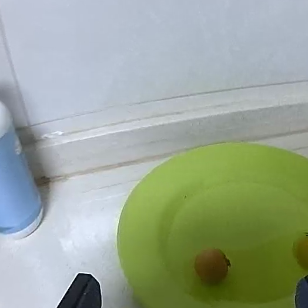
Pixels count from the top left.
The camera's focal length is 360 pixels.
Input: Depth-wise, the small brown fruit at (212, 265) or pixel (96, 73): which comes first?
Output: the small brown fruit at (212, 265)
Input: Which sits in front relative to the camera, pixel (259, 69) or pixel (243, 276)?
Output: pixel (243, 276)
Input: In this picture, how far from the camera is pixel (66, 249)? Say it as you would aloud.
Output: thirty-one centimetres
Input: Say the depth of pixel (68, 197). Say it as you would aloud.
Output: thirty-six centimetres
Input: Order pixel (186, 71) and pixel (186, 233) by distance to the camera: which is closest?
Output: pixel (186, 233)
